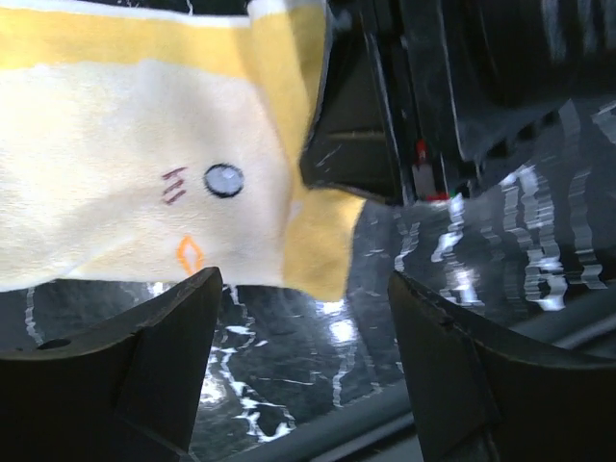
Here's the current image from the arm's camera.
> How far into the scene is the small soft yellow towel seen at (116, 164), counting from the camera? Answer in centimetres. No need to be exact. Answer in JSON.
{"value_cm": 19}
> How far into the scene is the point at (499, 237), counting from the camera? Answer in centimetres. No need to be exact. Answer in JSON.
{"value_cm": 25}
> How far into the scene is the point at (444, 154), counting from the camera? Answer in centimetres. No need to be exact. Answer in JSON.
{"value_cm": 10}
